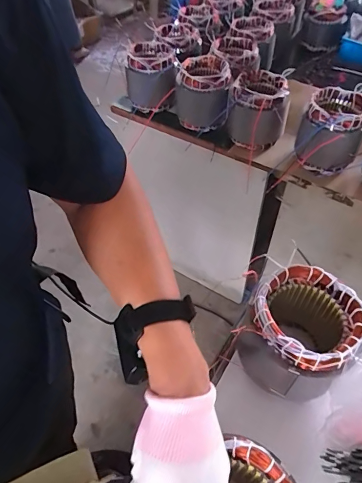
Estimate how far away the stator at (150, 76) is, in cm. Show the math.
Edges: (149, 40), (149, 111)
Physical span ≈ 21.6 cm
Span in the image = 111 − 40 = 71 px
Focal length ≈ 370 px
Distance = focal length × physical span / span in the image = 370 × 21.6 / 71 = 112.6 cm
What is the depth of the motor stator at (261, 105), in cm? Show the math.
Edges: (260, 69), (260, 149)
Physical span ≈ 21.7 cm
Span in the image = 149 − 69 = 80 px
Distance = focal length × physical span / span in the image = 370 × 21.7 / 80 = 100.4 cm
